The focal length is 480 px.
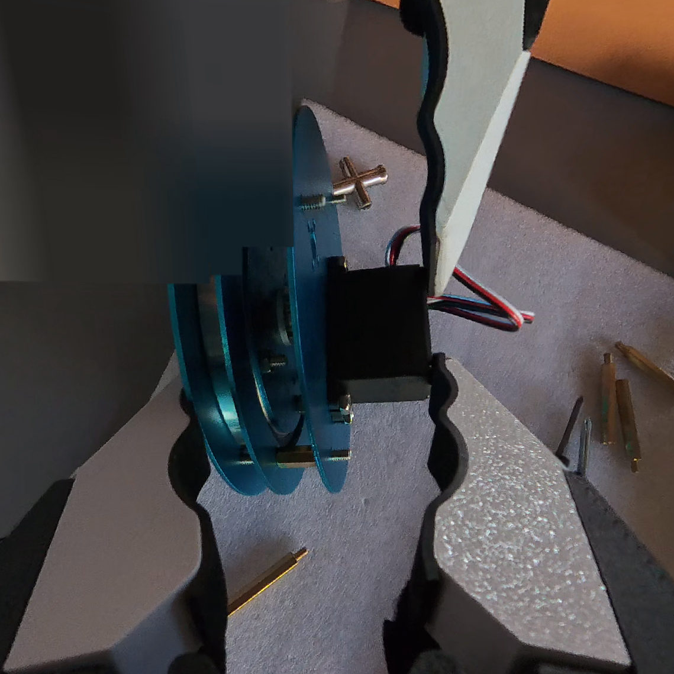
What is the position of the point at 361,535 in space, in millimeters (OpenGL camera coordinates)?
(11, -91, -204)

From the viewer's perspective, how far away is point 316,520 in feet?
0.666

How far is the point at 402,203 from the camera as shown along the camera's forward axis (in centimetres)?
25.9

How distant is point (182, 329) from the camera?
0.111m

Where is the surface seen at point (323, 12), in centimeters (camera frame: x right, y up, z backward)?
(-0.8, 17.3, -28.9)

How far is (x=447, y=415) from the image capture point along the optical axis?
4.14 inches

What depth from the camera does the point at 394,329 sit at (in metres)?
0.146

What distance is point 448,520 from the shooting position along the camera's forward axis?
77 mm

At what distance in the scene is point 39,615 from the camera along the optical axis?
0.060 metres

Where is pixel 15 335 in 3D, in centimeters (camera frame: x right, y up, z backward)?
(-14.4, -0.1, -21.0)

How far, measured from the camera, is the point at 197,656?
55 mm

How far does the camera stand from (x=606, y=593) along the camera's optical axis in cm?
6.5

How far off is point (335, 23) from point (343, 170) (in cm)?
9.3
